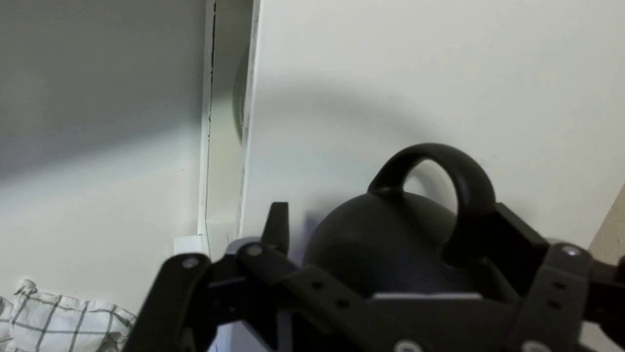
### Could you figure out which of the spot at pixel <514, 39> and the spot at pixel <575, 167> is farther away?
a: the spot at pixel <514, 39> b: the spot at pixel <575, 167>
b

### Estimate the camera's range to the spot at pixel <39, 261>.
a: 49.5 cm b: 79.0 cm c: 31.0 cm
a

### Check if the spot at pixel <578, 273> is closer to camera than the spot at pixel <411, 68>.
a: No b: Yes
b

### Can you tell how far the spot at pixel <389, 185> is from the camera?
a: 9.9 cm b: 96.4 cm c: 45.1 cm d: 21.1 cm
d

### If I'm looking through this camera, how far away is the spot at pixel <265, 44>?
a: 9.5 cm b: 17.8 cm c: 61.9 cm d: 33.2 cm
b

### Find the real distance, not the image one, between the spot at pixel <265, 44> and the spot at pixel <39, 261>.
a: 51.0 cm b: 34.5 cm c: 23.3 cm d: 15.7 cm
a

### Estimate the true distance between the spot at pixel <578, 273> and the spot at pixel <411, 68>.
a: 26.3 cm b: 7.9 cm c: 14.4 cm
c

